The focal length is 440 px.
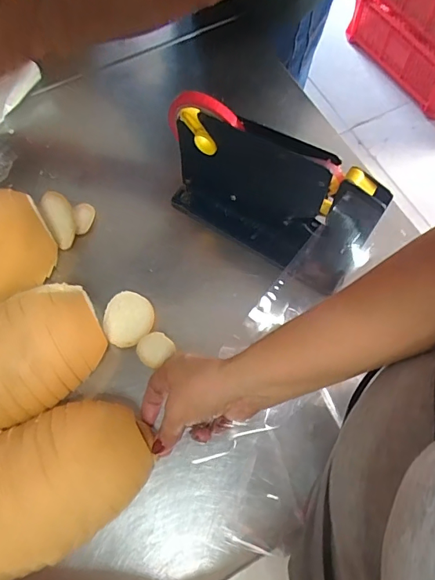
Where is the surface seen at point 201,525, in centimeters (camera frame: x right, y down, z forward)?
(-1.5, 21.6, 40.7)

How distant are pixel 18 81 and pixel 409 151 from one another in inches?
48.45

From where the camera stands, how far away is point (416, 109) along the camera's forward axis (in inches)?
56.69

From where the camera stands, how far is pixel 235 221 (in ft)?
1.677

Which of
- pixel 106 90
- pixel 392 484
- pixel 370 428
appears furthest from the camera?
pixel 106 90

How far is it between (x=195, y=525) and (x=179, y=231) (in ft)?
1.010

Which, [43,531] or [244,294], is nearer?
[43,531]

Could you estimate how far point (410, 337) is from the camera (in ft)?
0.928

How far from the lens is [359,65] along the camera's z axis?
59.83 inches

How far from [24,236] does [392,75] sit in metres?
1.442

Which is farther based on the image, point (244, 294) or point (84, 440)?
point (244, 294)

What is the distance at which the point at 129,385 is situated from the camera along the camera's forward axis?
1.474ft

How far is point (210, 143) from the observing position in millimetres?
436

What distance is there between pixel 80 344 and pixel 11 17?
327 millimetres

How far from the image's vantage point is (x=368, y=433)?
0.291 metres

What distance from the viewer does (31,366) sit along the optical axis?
1.260 ft

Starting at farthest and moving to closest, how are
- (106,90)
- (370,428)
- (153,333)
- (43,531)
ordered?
1. (106,90)
2. (153,333)
3. (43,531)
4. (370,428)

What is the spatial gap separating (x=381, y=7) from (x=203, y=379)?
1.479 metres

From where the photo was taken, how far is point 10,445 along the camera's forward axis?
1.211 feet

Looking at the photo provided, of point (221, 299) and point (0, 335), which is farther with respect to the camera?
point (221, 299)

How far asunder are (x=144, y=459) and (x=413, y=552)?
0.836ft

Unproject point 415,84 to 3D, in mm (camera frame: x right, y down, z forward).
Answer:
(620, -641, 1392)

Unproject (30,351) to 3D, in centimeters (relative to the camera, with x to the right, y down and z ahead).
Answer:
(-16.1, 5.3, 38.3)
